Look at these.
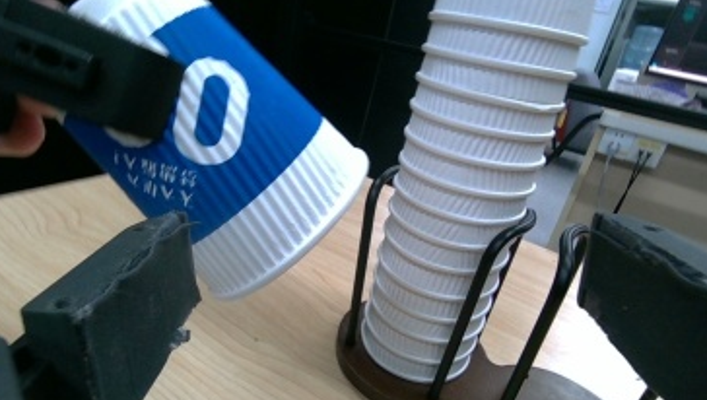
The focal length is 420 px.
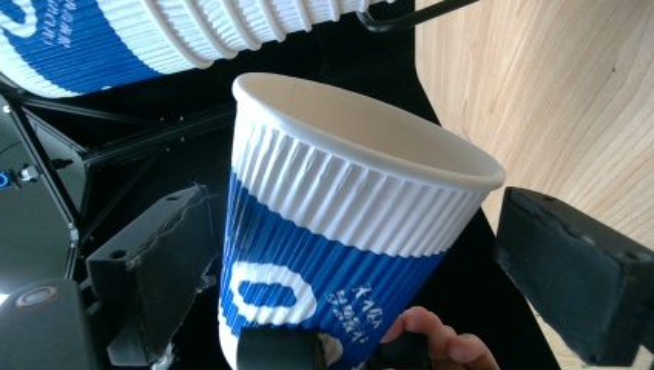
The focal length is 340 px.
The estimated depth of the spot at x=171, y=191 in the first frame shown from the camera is 12.4 cm.
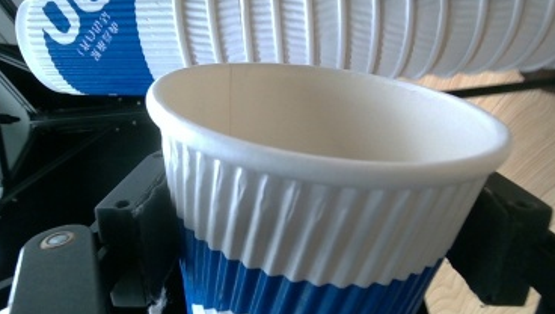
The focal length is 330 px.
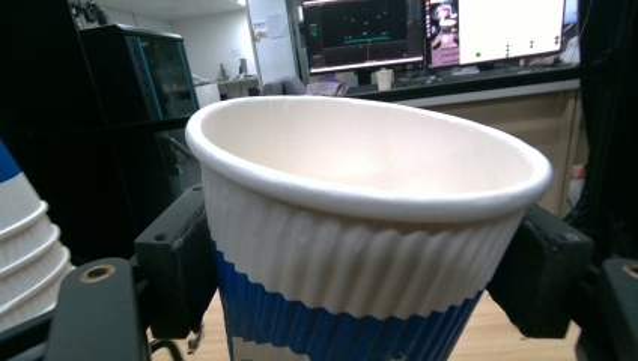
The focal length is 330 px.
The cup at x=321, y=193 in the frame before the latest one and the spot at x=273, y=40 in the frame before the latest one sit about 12.6 cm from each other.
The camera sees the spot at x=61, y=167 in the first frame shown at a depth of 103.2 cm.
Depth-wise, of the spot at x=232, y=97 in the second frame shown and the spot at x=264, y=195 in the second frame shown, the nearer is the spot at x=264, y=195 in the second frame shown.
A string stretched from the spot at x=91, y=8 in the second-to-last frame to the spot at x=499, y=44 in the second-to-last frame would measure 20.5 cm.
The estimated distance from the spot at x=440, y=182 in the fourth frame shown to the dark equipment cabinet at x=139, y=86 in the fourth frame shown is 146.7 cm.
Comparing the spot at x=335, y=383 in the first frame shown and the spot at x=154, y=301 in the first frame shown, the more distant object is the spot at x=335, y=383 in the first frame shown.
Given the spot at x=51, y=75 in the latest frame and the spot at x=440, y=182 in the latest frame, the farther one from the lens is the spot at x=51, y=75 in the latest frame.
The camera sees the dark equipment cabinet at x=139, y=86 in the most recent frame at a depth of 130.2 cm.
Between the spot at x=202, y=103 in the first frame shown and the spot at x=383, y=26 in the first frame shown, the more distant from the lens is the spot at x=383, y=26 in the first frame shown.
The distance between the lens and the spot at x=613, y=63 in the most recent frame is 100.3 cm.
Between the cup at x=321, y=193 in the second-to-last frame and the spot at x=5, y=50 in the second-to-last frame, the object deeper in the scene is the spot at x=5, y=50 in the second-to-last frame.
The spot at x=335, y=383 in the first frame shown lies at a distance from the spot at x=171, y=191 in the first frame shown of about 19.2 cm.
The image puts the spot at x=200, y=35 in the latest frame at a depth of 469.4 cm.
